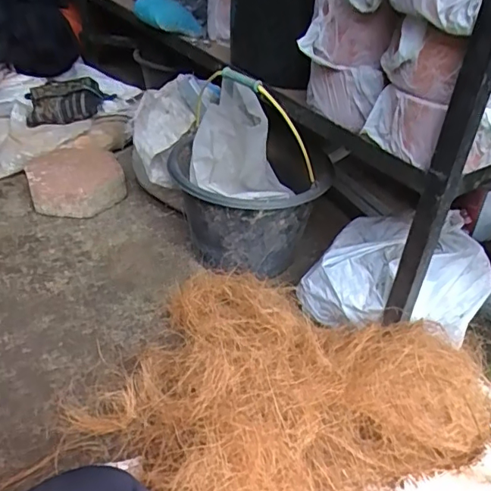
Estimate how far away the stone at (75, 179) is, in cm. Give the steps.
Edge pixels: (28, 182), (126, 182)
True size ≈ 21.7 cm
Size in pixels = 126 − 28 = 98 px
Focal length ≈ 510 px
Distance from the camera = focal length × true size / size in pixels = 510 × 21.7 / 98 = 112.9 cm
